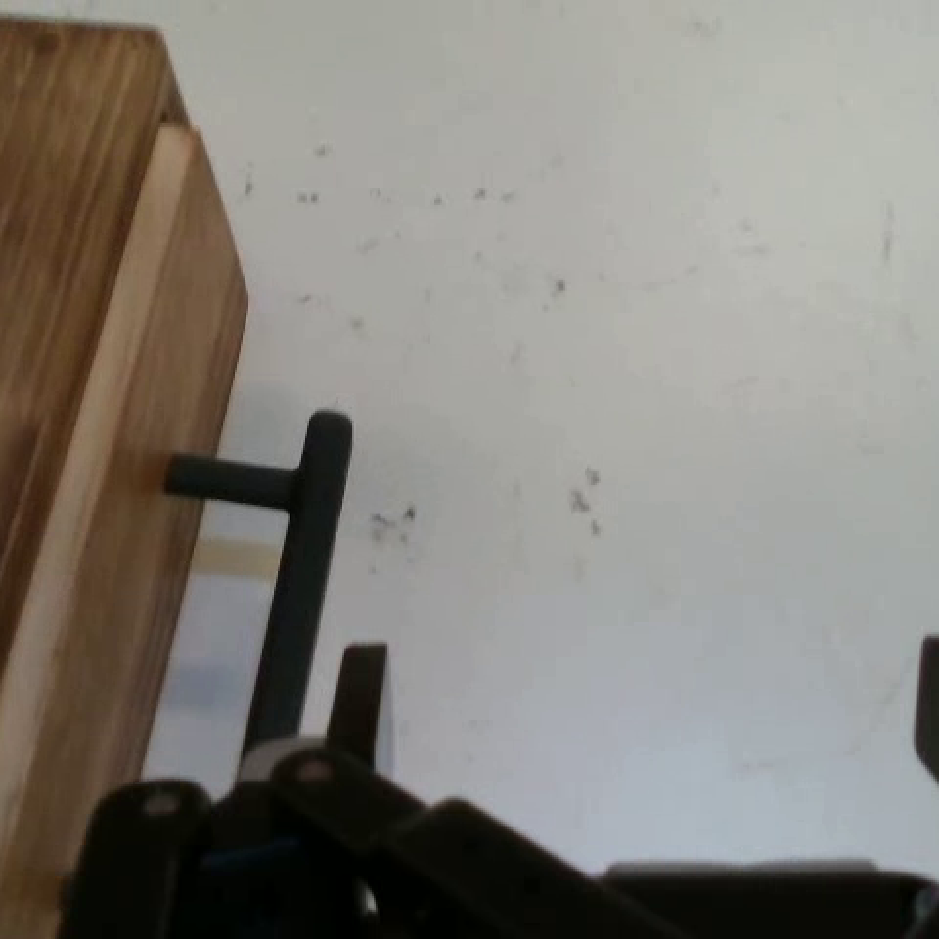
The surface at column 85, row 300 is 12.9 cm above the table.
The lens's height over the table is 40.7 cm.
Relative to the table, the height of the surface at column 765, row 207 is 0.0 cm.
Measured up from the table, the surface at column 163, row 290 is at 11.1 cm.
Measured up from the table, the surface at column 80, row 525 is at 11.9 cm.
